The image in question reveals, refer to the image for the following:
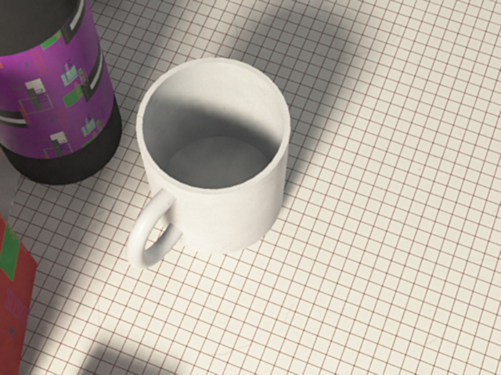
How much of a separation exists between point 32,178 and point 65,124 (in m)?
0.076

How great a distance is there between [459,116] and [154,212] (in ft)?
0.733

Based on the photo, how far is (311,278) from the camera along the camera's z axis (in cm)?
51.0

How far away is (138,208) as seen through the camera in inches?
20.72

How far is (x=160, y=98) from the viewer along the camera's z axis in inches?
18.26

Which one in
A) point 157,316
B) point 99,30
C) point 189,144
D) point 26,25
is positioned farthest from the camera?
point 99,30

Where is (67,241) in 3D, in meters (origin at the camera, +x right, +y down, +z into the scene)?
(-0.110, 0.033, 0.518)

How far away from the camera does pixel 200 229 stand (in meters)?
0.478

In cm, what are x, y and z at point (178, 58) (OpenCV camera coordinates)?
(-4.8, -8.5, 56.7)

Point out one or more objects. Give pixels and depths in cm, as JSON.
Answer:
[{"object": "mug", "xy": [210, 149], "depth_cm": 53.7}]

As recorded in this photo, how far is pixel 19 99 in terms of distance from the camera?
0.428 meters

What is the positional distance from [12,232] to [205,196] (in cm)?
10.8

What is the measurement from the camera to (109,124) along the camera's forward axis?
50.8 cm

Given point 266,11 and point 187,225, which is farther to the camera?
point 266,11

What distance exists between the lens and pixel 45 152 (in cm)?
48.6

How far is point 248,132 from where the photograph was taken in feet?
1.720

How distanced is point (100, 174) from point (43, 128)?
8.1 centimetres

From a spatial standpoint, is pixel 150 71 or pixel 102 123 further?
pixel 150 71
